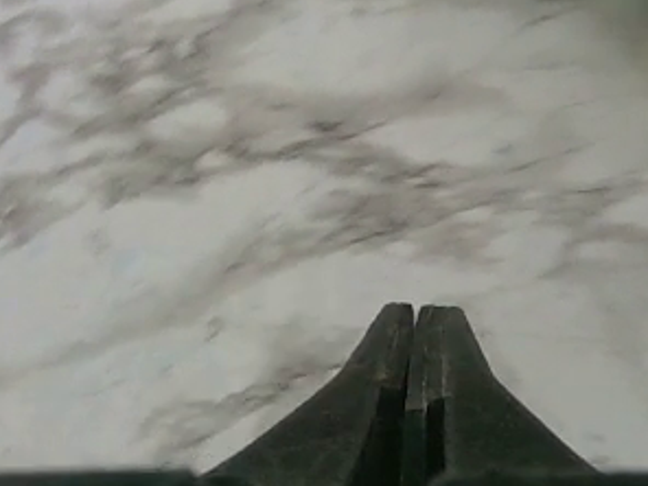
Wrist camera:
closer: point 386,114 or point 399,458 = Point 399,458
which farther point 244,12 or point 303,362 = Point 244,12
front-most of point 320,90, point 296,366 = Point 296,366
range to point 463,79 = 0.346 m
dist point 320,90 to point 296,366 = 0.125 m
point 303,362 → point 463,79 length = 0.129 m
